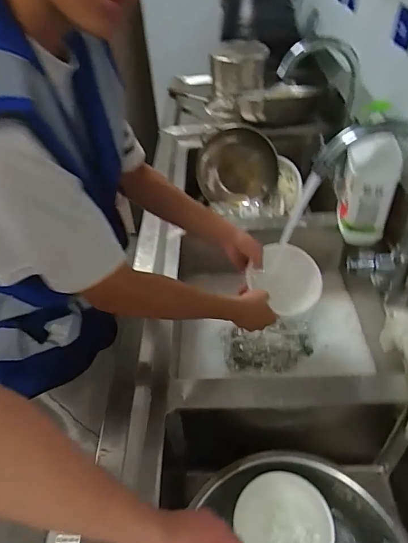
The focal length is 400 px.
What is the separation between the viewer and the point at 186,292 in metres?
0.571

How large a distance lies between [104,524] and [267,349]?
0.562 m

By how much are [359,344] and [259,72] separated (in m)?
1.013

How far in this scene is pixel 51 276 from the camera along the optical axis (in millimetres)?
456

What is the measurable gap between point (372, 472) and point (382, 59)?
4.173ft

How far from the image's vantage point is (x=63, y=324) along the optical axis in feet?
2.073

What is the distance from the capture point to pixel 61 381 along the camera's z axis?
686mm

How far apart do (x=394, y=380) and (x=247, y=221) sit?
0.492 metres

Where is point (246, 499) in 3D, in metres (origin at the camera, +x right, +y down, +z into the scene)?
(0.068, 0.370, 0.634)

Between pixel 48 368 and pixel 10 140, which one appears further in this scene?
pixel 48 368

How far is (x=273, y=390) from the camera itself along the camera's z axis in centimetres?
62.2

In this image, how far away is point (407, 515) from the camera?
2.198ft

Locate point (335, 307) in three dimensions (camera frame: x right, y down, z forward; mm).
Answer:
(316, 85, 943)

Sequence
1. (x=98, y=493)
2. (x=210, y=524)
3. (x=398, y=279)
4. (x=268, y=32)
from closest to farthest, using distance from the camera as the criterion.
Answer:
(x=98, y=493), (x=210, y=524), (x=398, y=279), (x=268, y=32)

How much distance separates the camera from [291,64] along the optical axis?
3.027 ft

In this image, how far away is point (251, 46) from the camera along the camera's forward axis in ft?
4.467

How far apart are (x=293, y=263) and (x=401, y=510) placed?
0.475 meters

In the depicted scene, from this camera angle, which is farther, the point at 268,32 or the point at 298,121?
the point at 268,32

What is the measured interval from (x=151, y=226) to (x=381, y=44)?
3.380 feet

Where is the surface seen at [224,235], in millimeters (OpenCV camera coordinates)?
(40, -70, 771)

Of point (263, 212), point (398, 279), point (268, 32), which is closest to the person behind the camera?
point (398, 279)

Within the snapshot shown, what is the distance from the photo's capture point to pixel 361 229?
82.0 cm

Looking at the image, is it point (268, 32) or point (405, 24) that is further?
point (268, 32)
